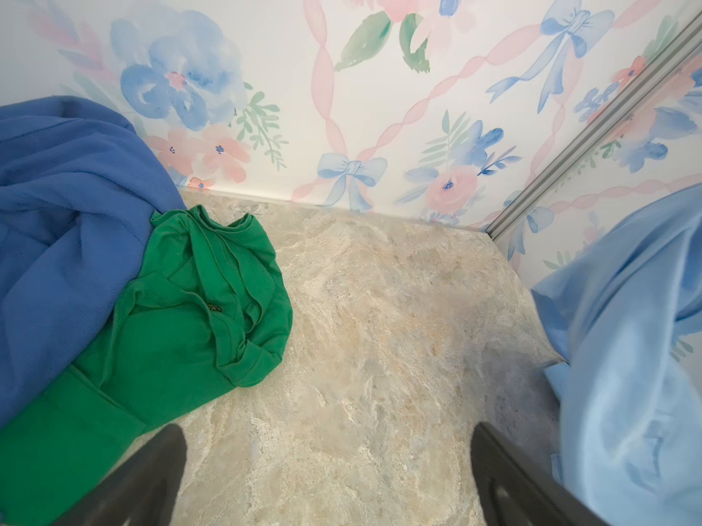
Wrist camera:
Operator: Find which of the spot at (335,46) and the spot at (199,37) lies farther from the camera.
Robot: spot at (335,46)
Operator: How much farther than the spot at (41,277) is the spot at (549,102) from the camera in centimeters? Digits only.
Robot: 39.1
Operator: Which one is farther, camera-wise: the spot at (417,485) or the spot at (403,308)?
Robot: spot at (403,308)
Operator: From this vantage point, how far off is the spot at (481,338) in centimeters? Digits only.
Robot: 55.2
